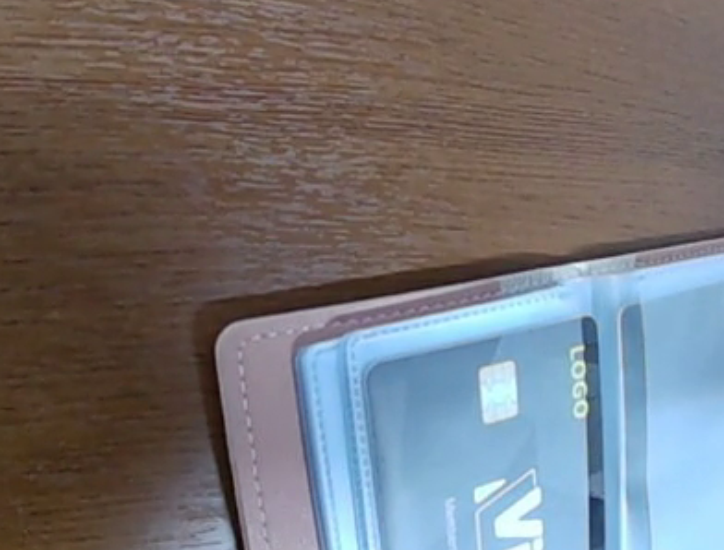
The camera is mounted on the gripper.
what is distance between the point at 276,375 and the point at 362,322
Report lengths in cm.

About 1.8 cm apart.

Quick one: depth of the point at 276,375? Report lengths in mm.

The point at 276,375 sits about 133 mm away.

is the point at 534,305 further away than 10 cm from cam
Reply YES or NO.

YES

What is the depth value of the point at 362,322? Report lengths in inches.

Maybe 5.5 in.

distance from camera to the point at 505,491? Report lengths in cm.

It's roughly 15.1 cm from the lens.

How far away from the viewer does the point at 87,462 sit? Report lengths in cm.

11.9 cm from the camera.

